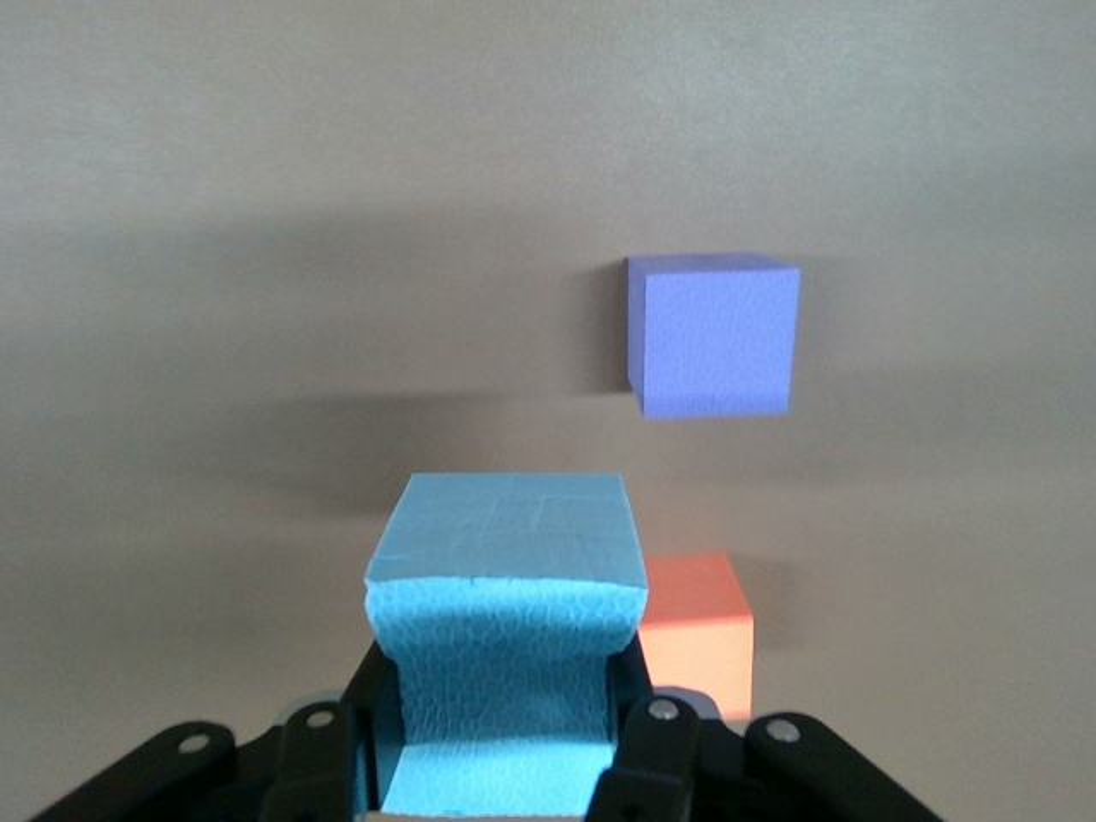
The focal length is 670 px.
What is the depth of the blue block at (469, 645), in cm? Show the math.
Physical span ≈ 5.1 cm
Edges: (381, 645), (625, 645)
Span in the image = 625 − 381 = 244 px
Distance from the camera = focal length × physical span / span in the image = 670 × 5.1 / 244 = 14.0 cm
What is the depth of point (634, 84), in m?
0.28
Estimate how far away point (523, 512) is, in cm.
16.5
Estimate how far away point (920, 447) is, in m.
0.34
